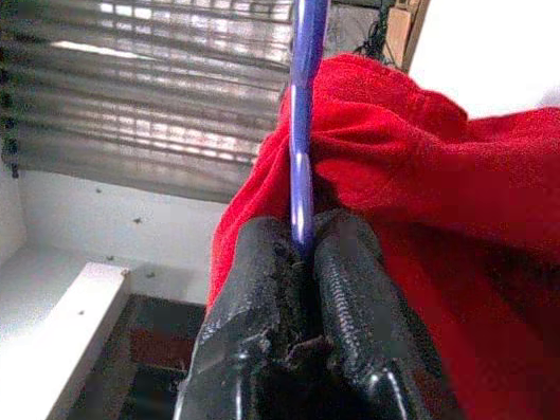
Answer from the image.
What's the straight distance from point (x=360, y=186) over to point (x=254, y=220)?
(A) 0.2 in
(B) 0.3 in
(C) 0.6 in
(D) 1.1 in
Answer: (D)
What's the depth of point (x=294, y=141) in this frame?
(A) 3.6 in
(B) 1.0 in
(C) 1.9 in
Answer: (A)
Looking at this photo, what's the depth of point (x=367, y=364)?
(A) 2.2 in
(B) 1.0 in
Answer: (A)
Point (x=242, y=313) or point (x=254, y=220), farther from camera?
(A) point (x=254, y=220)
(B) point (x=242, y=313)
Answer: (A)
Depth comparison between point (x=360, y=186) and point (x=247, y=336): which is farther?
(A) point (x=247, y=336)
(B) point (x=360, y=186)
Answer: (B)
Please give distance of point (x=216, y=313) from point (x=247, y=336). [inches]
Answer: 0.4 in
